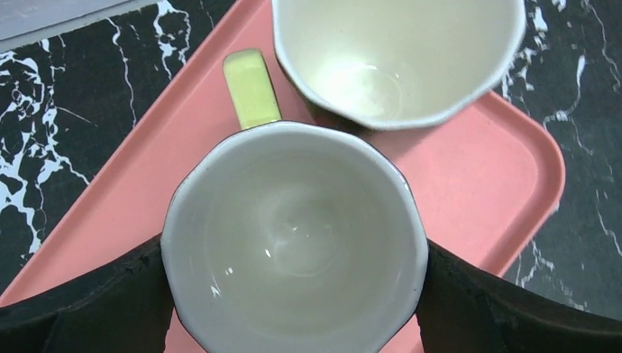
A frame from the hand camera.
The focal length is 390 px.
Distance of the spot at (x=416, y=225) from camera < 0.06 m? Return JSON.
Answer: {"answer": false}
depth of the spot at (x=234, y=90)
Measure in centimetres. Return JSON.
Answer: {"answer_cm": 14}
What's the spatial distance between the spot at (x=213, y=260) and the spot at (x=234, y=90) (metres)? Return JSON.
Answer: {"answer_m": 0.06}
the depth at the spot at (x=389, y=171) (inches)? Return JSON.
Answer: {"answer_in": 5}
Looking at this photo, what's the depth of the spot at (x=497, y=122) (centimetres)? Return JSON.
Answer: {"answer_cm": 23}
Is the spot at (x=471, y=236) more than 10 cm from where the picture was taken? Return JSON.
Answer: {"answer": true}
